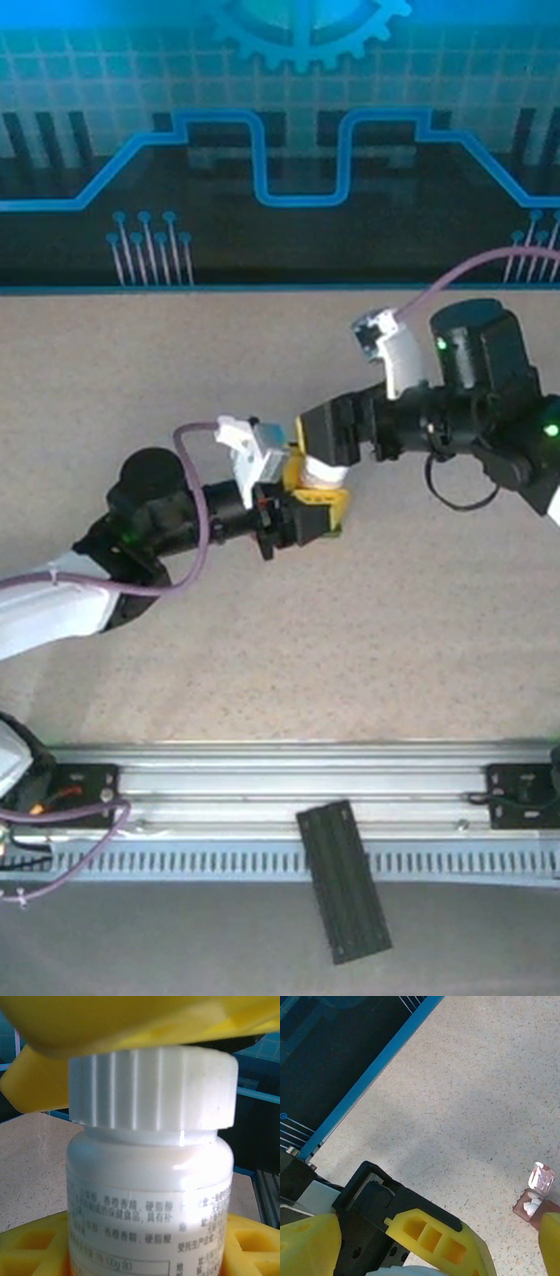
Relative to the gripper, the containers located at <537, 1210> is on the right.
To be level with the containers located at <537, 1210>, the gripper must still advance 7.5 in.
